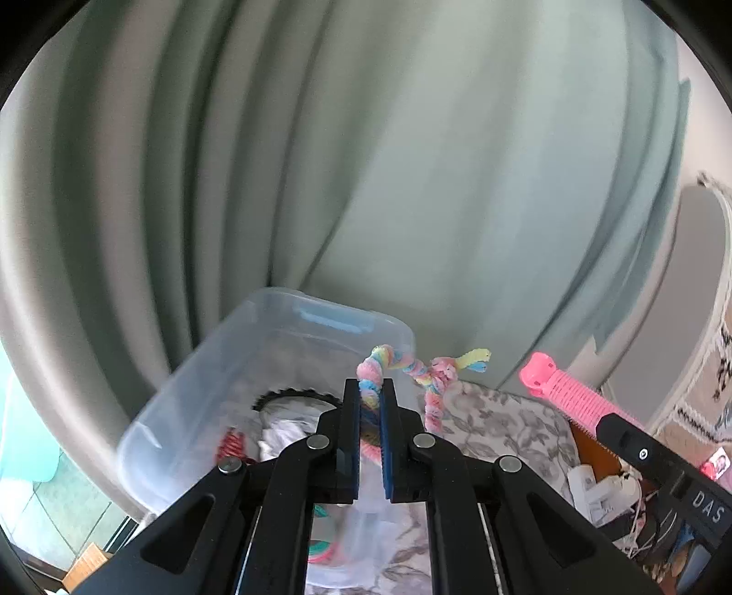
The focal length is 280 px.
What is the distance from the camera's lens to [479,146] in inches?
11.02

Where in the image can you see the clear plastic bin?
[192, 380]

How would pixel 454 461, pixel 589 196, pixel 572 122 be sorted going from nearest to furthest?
pixel 454 461
pixel 572 122
pixel 589 196

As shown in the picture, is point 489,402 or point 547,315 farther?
point 489,402

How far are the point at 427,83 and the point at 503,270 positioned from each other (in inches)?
10.60

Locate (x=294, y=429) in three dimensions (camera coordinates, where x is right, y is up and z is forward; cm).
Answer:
(-6.5, -10.8, 23.8)

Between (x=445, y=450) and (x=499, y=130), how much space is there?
360 millimetres

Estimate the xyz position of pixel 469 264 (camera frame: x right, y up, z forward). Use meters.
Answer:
(0.145, 0.067, 0.373)

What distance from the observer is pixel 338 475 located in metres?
0.07

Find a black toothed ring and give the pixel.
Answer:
[293,392]

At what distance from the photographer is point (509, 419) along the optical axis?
0.46 metres

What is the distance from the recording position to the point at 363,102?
298 millimetres

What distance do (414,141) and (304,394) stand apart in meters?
0.39

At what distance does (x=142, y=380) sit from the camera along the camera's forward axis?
23.5 cm

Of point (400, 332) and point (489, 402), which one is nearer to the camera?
point (400, 332)

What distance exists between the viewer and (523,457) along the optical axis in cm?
38.5

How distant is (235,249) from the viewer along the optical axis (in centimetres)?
37.0

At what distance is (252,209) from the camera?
1.163 ft

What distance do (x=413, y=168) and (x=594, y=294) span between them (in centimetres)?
33.2
